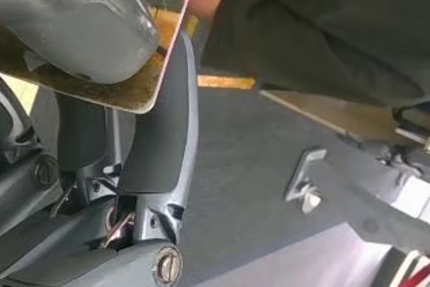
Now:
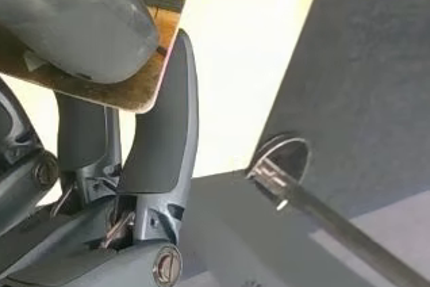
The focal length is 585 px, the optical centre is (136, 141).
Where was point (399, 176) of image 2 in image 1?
[216, 253]
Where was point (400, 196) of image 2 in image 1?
[219, 272]
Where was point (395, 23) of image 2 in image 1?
[201, 115]
